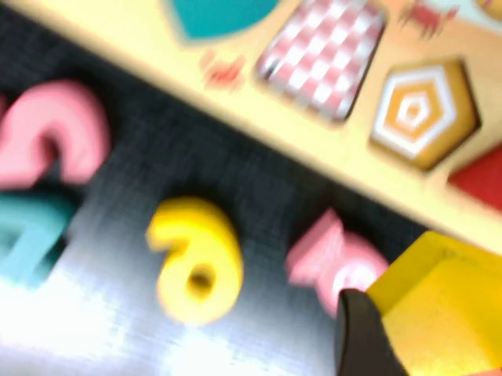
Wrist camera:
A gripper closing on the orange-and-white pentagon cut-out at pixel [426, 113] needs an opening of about 1.3 in.
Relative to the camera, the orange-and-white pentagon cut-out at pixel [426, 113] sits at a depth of 6.1 in.
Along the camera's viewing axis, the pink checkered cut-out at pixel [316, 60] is 5.8 in out.
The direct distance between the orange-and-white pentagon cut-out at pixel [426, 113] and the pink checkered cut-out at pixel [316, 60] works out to 1.6 in.
